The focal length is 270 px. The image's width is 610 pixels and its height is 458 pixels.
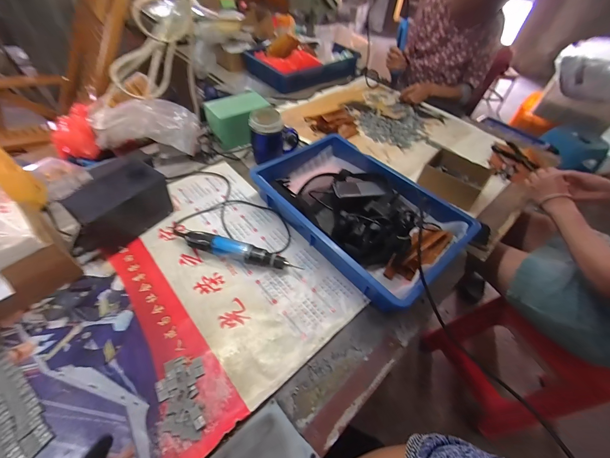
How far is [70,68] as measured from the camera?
1.316 meters

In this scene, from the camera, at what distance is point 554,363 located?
64.6 cm

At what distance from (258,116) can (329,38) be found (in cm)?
71.0

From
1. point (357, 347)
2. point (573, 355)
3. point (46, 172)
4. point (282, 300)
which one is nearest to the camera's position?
point (357, 347)

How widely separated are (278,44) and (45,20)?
1.147 meters

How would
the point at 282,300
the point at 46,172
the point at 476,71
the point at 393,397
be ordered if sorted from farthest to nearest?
the point at 476,71 > the point at 393,397 > the point at 46,172 > the point at 282,300

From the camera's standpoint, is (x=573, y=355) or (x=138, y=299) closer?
(x=138, y=299)

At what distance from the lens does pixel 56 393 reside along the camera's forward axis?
38.9 centimetres

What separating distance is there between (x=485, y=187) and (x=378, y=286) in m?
0.542

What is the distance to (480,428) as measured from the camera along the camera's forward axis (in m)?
0.884

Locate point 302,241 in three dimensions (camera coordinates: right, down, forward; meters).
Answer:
(-0.006, 0.027, 0.588)

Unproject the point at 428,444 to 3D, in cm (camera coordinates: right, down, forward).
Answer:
(17.1, 29.6, 36.7)

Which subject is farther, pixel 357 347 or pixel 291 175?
pixel 291 175

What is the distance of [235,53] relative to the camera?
1112 mm

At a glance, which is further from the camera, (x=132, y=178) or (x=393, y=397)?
(x=393, y=397)

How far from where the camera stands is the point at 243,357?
1.409 feet

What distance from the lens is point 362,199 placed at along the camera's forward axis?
600 millimetres

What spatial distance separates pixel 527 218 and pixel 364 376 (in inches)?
30.60

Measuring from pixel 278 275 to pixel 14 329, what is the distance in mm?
441

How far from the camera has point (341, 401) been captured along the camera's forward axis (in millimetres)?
402

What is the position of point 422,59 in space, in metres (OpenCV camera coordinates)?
(0.528, -0.762, 1.202)

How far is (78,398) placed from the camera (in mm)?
385

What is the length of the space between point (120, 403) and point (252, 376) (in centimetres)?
18.8
